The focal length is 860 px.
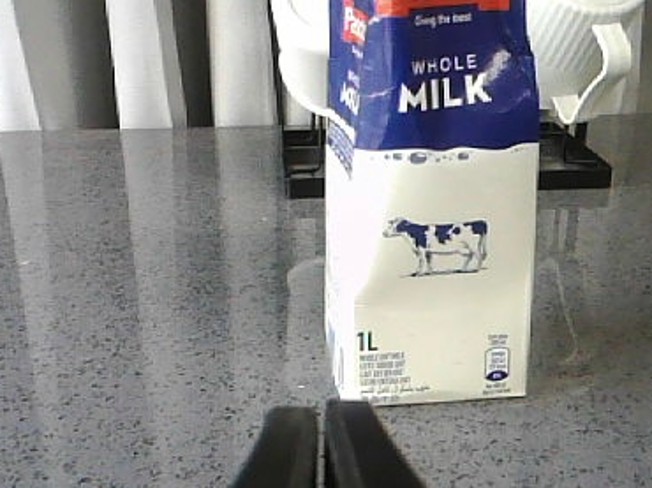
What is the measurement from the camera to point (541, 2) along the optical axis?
51.7 cm

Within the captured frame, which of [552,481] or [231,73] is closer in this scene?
[552,481]

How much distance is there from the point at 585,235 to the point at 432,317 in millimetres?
216

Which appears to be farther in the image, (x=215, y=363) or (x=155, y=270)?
(x=155, y=270)

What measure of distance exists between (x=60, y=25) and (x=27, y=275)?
1.124 ft

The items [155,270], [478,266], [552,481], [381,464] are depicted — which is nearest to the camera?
[381,464]

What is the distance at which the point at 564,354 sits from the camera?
0.381m

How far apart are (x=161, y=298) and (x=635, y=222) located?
0.289 m

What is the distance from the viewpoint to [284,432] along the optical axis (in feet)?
0.334

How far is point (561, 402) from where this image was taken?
0.346m

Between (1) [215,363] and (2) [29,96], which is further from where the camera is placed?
(2) [29,96]

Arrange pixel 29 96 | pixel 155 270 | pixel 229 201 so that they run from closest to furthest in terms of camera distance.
pixel 155 270 → pixel 229 201 → pixel 29 96

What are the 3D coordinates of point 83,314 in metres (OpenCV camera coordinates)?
(-0.119, 0.035, 0.429)

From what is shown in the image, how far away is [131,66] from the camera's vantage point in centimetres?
74.9

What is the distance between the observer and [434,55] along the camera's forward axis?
0.288 m

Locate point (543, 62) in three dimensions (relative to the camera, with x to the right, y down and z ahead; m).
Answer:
(0.138, -0.115, 0.545)

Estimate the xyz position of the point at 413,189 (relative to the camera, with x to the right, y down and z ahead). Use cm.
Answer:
(3.1, -2.0, 30.9)

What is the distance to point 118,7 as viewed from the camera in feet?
2.395

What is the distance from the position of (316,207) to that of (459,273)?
25.2 centimetres

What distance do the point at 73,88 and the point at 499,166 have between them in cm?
54.9

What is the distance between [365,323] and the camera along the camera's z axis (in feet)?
1.085

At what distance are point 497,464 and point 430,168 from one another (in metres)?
0.109

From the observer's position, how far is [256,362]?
0.381 meters
